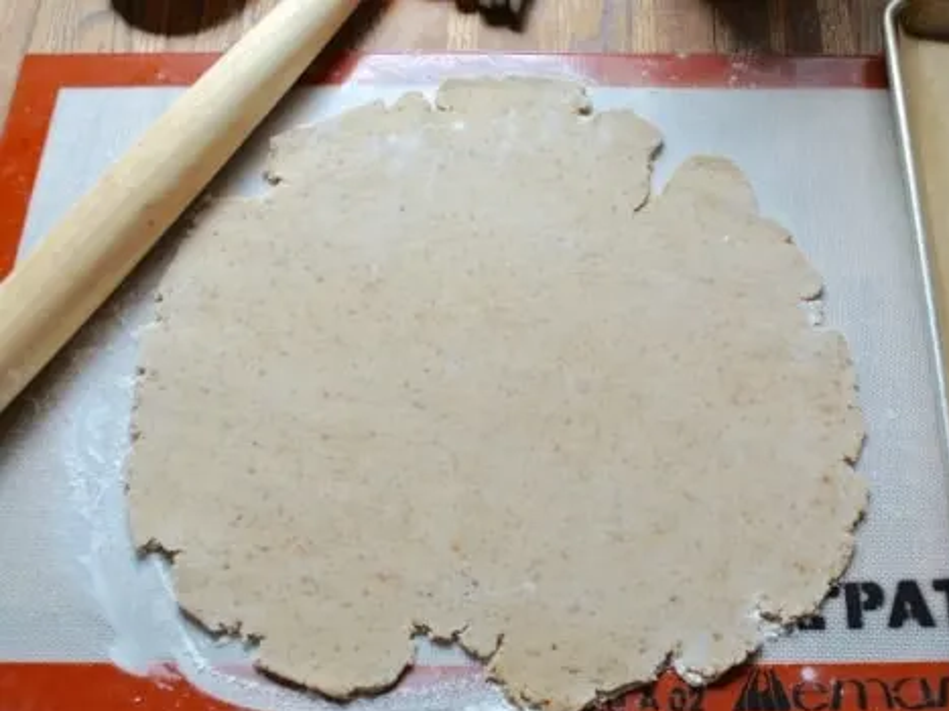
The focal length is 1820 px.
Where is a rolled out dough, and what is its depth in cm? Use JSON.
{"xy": [494, 405], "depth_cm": 74.6}
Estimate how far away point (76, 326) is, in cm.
75.4
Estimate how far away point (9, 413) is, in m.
0.748
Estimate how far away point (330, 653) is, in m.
0.700
